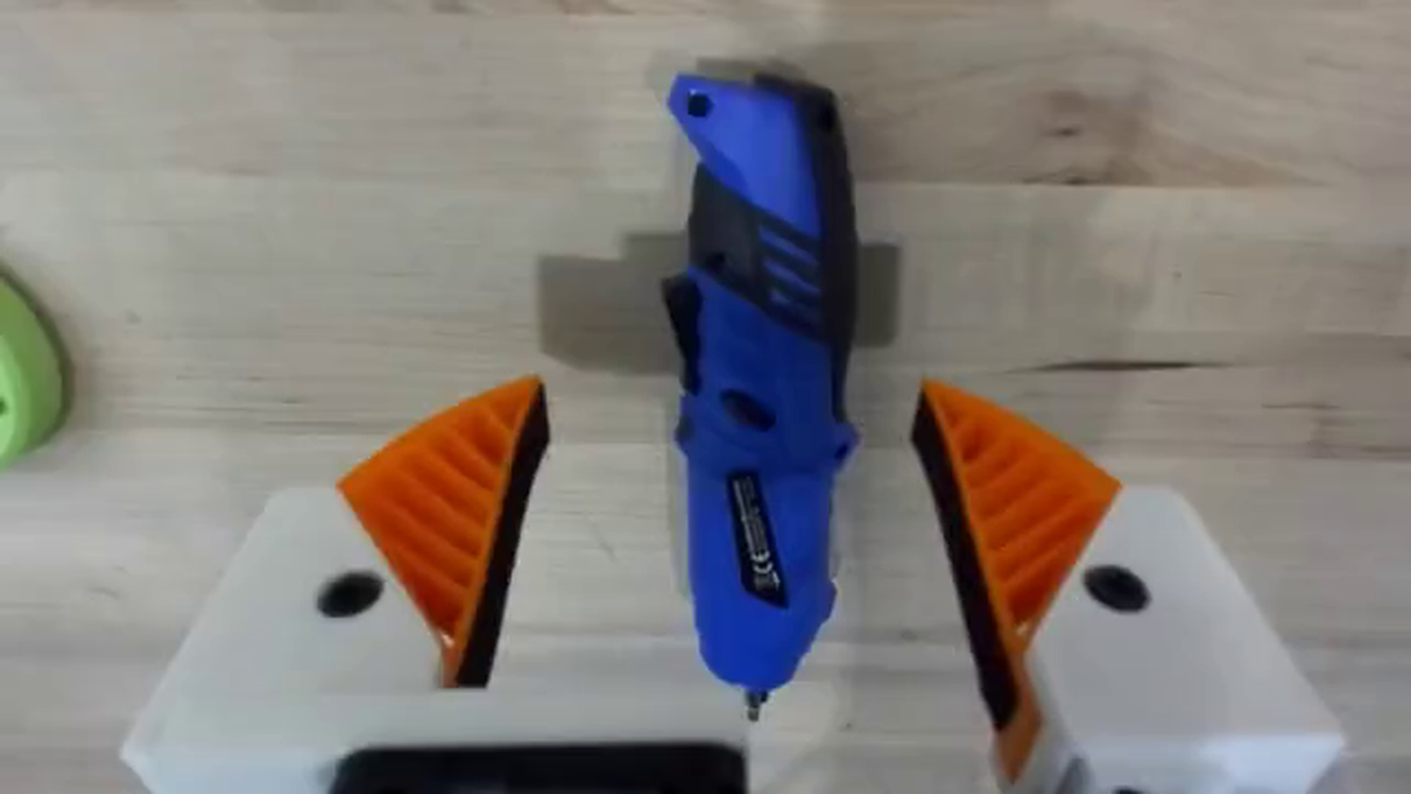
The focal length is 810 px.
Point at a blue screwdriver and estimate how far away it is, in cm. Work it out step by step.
Pixel: (761, 309)
Opposite edges: (682, 398), (843, 398)
Span in the image = 843 - 682 = 161 px
Physical span ≈ 4.7 cm
Depth = focal length × physical span / span in the image = 810 × 4.7 / 161 = 23.6 cm
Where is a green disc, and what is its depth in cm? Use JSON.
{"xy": [31, 382], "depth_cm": 26.1}
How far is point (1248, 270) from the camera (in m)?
0.251
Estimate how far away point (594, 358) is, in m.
0.271
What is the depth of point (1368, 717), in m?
0.325
